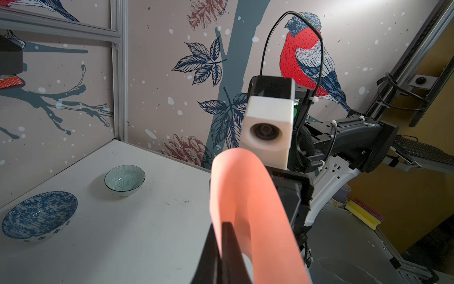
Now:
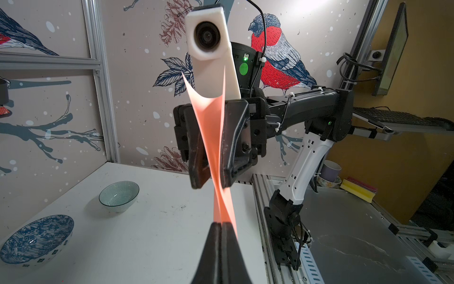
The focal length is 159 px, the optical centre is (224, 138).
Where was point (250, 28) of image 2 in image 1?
[286, 26]
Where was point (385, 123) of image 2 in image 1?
[414, 158]
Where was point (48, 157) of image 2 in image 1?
[57, 128]
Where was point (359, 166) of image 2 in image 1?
[369, 190]
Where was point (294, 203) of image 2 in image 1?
[305, 224]
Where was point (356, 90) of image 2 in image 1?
[387, 113]
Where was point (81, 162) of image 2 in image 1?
[89, 136]
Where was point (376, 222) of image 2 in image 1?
[378, 251]
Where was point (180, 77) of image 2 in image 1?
[202, 65]
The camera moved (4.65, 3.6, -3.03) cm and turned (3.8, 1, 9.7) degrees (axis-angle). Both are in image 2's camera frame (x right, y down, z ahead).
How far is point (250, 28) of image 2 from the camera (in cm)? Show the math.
Same point in image 1: (286, 26)
Lens distortion: small, but non-square pixels can throw off triangulation
Depth ≈ 61.0 cm
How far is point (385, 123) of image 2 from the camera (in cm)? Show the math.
Same point in image 1: (414, 158)
Lens distortion: small
Corrected for the turn = (414, 158) rotated by (-3.8, -1, -9.7) degrees = (410, 137)
Shift in x = 410 - 385 = 25 px
Pixels from centre = 410 - 224 = 186 px
Depth = (focal length * move right - pixels from centre * move ahead) / shift = (159 * 4.65 - 186 * (-3.03)) / 25 = (739.35 - (-563.58)) / 25 = 1302.93 / 25 = 52.1 cm
